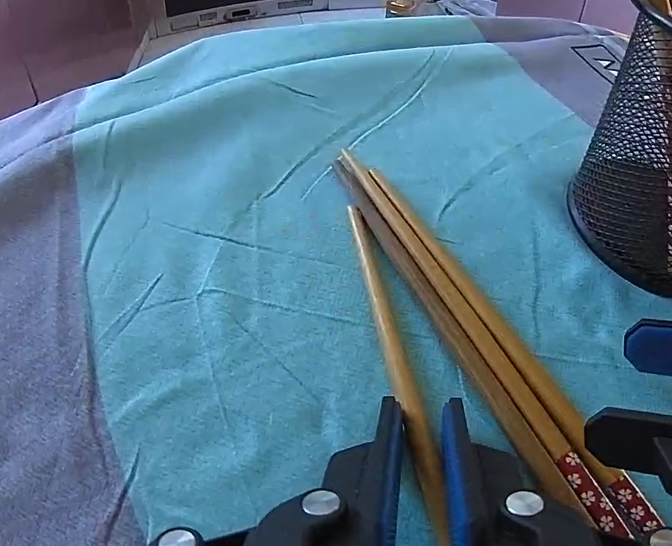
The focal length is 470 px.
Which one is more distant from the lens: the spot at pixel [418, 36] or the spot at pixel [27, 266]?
the spot at pixel [418, 36]
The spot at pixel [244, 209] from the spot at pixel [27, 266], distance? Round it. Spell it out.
ten centimetres
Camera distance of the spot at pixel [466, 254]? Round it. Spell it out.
sixteen centimetres
